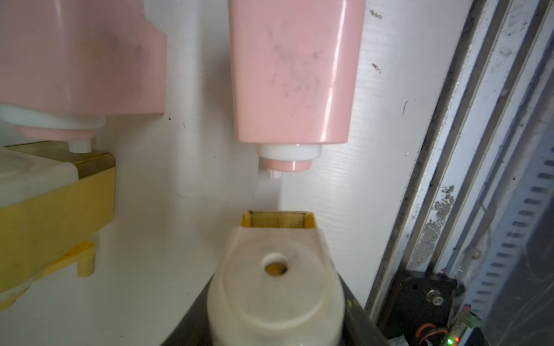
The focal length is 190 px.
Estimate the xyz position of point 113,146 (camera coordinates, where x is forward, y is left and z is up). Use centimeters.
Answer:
(15.4, 13.1, 2.0)

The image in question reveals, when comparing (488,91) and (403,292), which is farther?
(403,292)

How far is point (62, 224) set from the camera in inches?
4.82

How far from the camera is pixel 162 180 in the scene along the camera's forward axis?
0.535ft

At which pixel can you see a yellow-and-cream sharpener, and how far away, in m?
(276, 284), 0.065 m

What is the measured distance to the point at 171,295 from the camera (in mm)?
195

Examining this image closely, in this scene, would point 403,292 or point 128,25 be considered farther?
point 403,292

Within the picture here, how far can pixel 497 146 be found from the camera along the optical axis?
166mm

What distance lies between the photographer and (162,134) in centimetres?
15.3

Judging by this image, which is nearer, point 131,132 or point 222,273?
point 222,273

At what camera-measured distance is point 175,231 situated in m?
0.176

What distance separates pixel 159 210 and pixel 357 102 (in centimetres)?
18.8

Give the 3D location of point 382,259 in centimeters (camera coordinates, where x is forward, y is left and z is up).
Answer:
(19.5, -10.7, -8.3)

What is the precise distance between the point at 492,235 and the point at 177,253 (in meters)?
0.302

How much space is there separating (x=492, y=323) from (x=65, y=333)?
18.25 inches

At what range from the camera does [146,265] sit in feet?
0.605

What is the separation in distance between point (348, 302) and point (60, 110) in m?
0.131

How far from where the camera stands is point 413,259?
0.632ft
